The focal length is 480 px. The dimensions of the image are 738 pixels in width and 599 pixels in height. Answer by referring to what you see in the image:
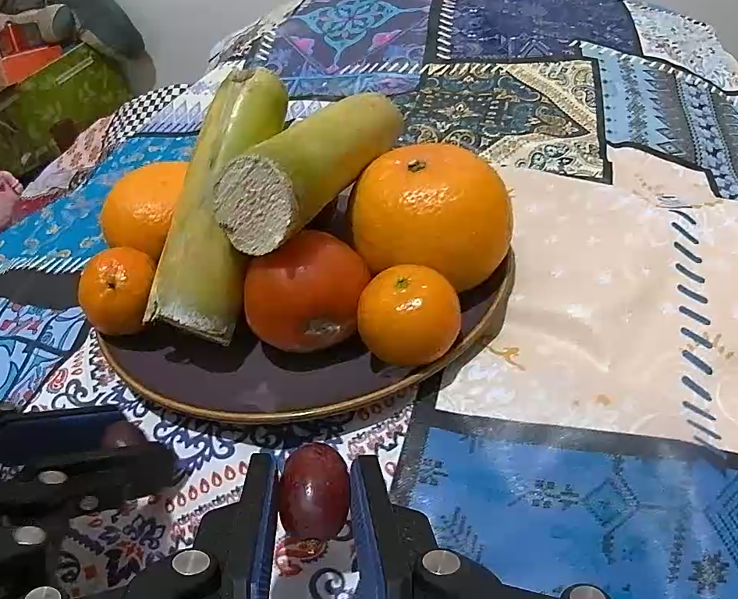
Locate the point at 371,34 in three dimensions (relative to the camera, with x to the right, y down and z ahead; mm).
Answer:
(11, -290, 471)

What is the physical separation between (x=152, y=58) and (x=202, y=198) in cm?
165.2

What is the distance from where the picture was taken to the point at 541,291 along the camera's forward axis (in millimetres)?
192

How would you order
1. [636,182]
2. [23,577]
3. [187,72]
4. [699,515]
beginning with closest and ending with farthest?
1. [23,577]
2. [699,515]
3. [636,182]
4. [187,72]

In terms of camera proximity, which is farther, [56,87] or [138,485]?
[56,87]

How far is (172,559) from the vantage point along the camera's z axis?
2.73 inches

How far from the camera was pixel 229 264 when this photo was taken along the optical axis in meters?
0.174

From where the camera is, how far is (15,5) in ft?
3.577

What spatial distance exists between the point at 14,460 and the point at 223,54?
690mm

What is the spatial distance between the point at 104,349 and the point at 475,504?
0.511ft

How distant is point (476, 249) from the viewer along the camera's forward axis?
0.172m

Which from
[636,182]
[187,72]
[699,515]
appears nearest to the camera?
[699,515]

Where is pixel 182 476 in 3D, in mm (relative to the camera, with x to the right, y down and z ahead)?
(-65, 62, 152)

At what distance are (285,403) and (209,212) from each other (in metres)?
0.076

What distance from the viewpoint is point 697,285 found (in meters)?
0.169

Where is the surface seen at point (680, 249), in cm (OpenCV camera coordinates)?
(13.7, -2.6, 17.9)

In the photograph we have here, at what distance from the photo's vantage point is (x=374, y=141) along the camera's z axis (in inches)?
7.77

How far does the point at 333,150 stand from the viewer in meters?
0.172

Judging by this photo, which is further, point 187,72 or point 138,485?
point 187,72

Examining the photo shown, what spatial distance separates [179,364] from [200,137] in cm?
9.5

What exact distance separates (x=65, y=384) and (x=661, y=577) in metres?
0.244

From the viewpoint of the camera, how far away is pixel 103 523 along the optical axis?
13.7 cm

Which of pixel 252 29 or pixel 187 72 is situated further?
pixel 187 72
